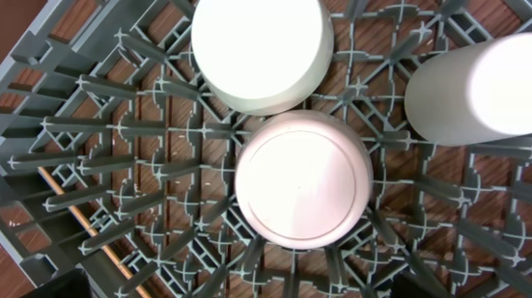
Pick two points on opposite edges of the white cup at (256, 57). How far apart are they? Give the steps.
Physical size ≈ 10.6 cm
Opposite edges: (195, 57), (330, 57)
Size in the image = 330 − 195 = 135 px
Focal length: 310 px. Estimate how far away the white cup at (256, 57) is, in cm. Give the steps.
Depth = focal length × physical size / size in the image = 310 × 10.6 / 135 = 24.3 cm
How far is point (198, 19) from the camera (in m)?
0.23
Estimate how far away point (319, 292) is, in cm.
32.9
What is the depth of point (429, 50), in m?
0.28
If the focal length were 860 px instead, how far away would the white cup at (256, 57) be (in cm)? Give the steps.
Depth = focal length × physical size / size in the image = 860 × 10.6 / 135 = 67.5 cm
